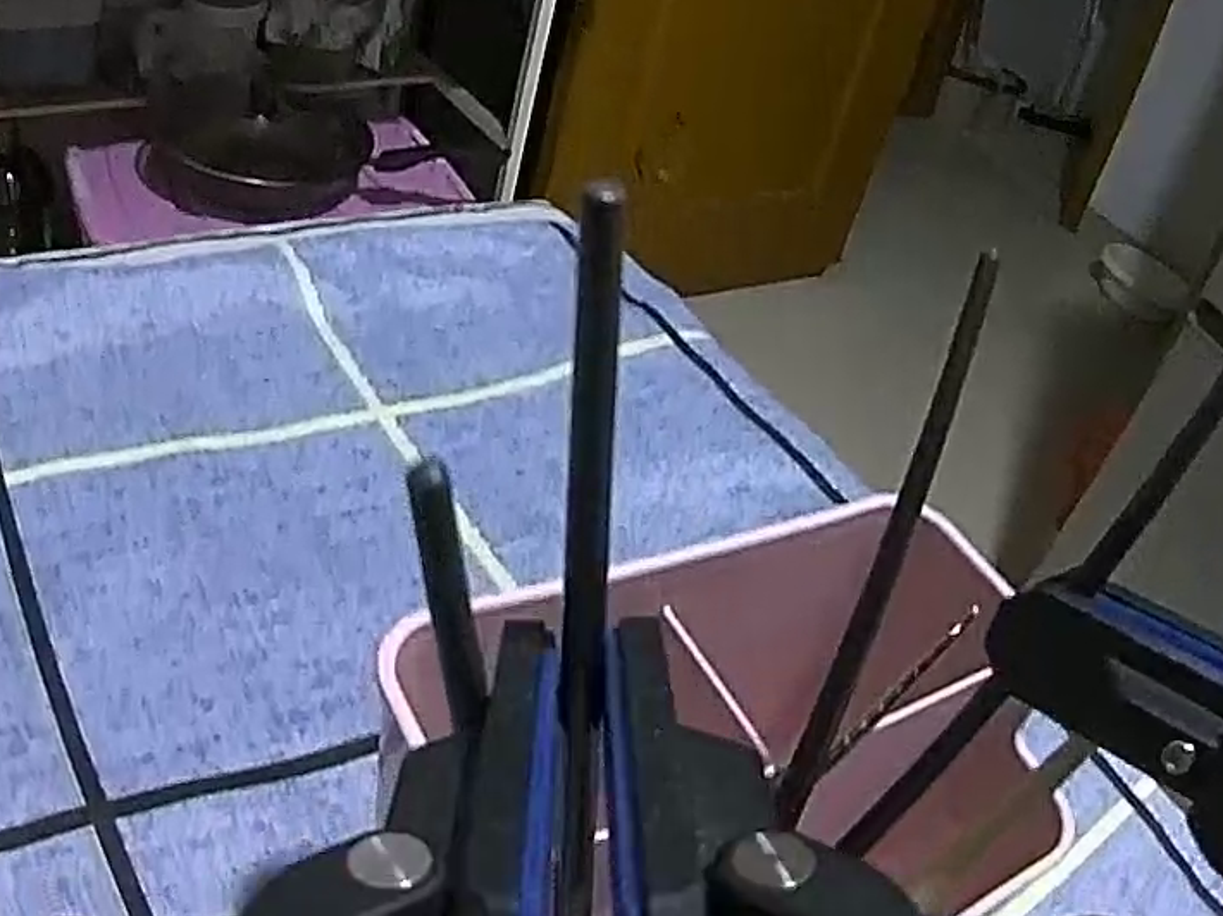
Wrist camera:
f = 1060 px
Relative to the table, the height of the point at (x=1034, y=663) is 185 millimetres.
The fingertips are 188 millimetres off the table.
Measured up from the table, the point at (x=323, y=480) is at 0 millimetres.
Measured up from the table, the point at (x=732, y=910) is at 219 millimetres.
